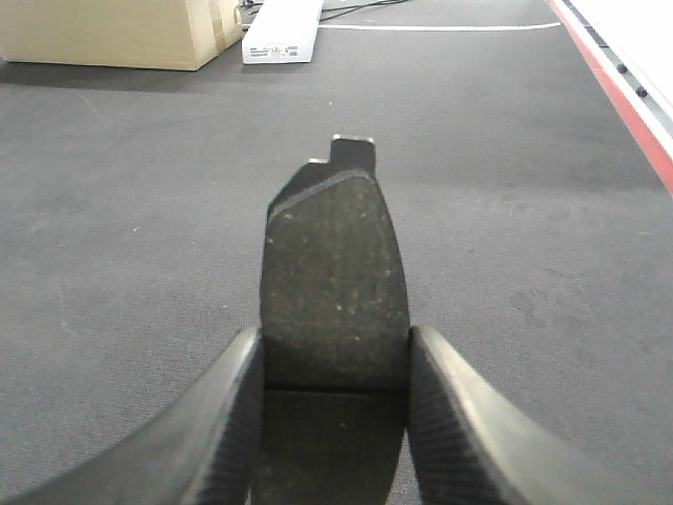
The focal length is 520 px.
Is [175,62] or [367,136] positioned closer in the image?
[367,136]

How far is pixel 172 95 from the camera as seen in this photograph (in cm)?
93.8

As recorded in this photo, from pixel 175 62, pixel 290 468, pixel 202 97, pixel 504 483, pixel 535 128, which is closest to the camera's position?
pixel 504 483

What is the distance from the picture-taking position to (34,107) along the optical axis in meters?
0.916

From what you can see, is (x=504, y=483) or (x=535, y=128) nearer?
(x=504, y=483)

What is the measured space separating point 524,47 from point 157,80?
0.734 meters

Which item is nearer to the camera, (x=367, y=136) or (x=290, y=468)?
(x=290, y=468)

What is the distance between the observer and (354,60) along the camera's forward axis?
1.052 meters

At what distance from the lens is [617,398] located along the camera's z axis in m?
0.388

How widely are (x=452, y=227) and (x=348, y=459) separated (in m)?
0.474

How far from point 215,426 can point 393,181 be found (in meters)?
0.597

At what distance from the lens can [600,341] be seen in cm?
43.2

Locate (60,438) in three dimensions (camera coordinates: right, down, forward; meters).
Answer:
(-0.200, 0.146, 0.380)

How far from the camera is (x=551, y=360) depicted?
1.373 ft

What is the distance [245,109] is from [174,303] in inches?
18.52

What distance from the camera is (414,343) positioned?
0.392 ft

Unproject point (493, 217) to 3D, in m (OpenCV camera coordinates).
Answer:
(0.178, -0.022, 0.588)

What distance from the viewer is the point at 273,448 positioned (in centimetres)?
12.1

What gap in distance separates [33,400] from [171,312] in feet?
0.410

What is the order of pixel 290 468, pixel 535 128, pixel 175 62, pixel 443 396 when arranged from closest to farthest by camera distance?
pixel 443 396 < pixel 290 468 < pixel 535 128 < pixel 175 62

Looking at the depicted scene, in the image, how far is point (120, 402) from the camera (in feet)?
1.321

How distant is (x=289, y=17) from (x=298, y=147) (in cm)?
55.3

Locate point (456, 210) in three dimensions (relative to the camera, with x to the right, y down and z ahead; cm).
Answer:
(13.9, -2.9, 60.1)
